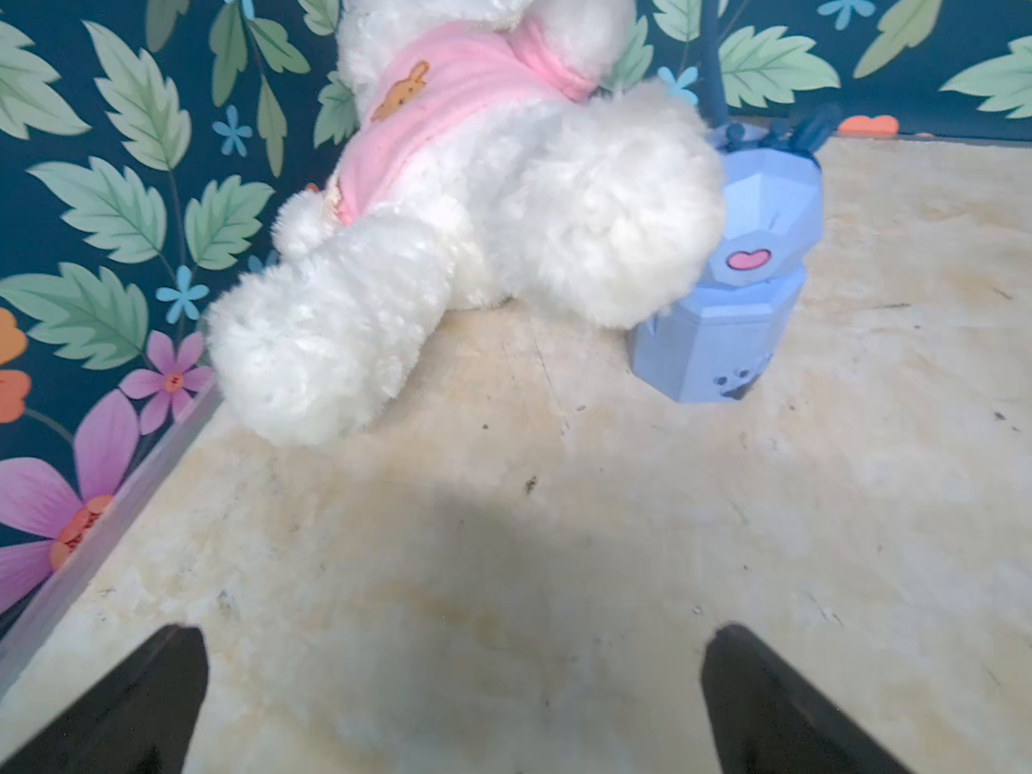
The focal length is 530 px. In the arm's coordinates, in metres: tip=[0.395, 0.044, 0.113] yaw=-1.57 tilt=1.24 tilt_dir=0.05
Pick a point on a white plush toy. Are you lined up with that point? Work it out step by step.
White plush toy: at (504, 190)
Where the gripper would land if it went straight down: (506, 753)
Offset right in the picture: about 0.015 m
Offset up in the picture: about 0.123 m
Picture right, in the arm's axes = (cos(yaw), sin(yaw)) = (cos(-1.57), sin(-1.57)) = (0.001, -1.000)
Picture up, in the arm's axes = (-sin(yaw), cos(yaw)) = (1.000, 0.001)
Move = offset right * picture right + offset up * picture up = 0.015 * (0.001, -1.000) + 0.123 * (1.000, 0.001) = (0.123, -0.015) m
New position = tip + move = (0.395, 0.044) + (0.123, -0.015) = (0.518, 0.029) m
Distance to move = sqrt(0.123^2 + (-0.015)^2) = 0.124 m
Lined up (within 0.02 m)? 0.124 >= 0.02, so no
